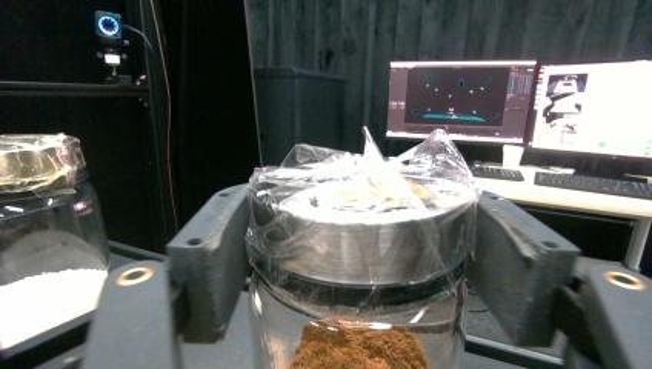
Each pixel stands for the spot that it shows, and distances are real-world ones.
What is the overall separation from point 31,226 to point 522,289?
0.570 ft

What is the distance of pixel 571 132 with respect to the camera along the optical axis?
148.0 cm

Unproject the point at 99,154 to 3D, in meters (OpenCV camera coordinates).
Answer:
(-0.789, -0.104, 1.158)

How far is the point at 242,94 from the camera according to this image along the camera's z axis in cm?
120.6

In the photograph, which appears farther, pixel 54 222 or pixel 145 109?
pixel 145 109

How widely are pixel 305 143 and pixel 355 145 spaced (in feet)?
1.848

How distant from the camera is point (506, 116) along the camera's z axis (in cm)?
161.2

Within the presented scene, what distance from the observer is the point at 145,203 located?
4.440 ft

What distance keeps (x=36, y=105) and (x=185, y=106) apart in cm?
44.2

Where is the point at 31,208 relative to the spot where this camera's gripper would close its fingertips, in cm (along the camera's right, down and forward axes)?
(-12.7, 0.3, 2.1)

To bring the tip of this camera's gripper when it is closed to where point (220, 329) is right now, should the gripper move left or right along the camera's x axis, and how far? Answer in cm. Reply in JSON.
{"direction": "left", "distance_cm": 3.3}

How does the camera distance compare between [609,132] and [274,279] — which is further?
[609,132]

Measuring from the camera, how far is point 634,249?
1.361 m

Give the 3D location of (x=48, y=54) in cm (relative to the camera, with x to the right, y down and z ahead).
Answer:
(-83.6, -39.2, 100.2)

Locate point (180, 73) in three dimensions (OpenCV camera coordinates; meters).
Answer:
(-0.541, -0.416, 1.244)

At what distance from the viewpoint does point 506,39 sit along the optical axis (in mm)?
1700

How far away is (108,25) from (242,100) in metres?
0.466

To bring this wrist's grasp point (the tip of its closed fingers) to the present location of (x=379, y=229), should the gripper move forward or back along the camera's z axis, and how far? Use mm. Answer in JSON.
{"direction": "back", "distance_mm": 42}

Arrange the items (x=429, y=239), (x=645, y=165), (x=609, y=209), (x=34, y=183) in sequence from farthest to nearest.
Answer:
(x=645, y=165) → (x=609, y=209) → (x=34, y=183) → (x=429, y=239)

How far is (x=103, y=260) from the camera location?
0.165 metres

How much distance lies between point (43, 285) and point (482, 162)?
1.853 meters

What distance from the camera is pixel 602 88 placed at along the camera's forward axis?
138.6 centimetres

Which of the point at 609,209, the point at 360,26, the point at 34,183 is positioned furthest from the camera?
the point at 360,26

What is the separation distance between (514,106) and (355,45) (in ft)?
3.156

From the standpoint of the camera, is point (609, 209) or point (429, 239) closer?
point (429, 239)

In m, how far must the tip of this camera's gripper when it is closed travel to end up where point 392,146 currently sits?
2.007

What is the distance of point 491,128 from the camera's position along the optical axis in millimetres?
1646
